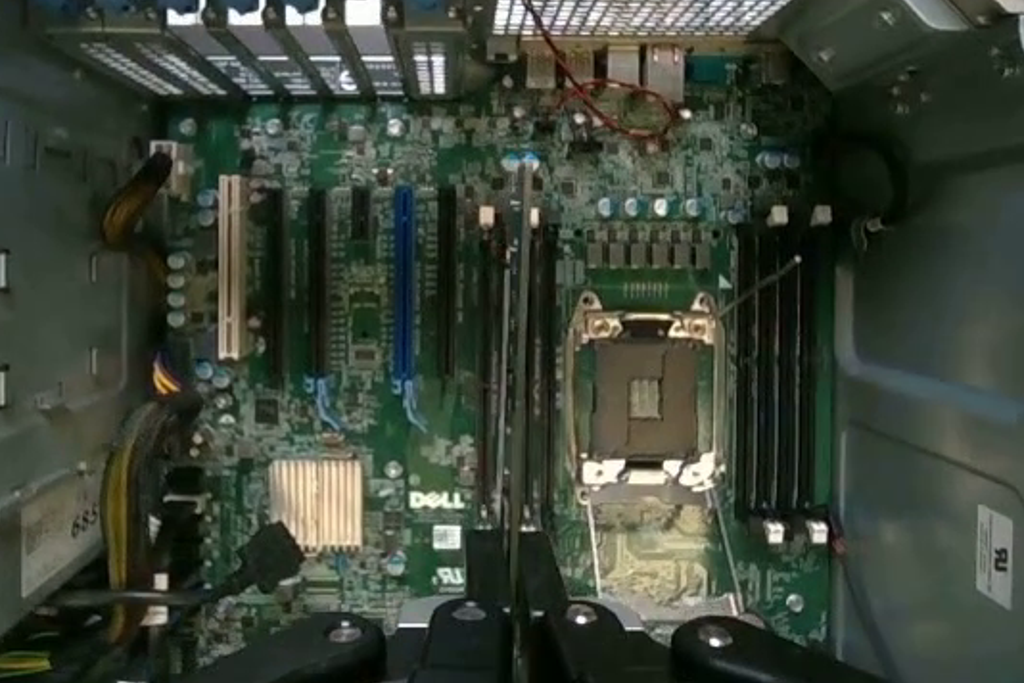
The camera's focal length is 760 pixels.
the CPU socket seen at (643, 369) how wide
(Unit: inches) Approximately 3.0 in.
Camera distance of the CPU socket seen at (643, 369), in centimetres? Approximately 36.5 cm.
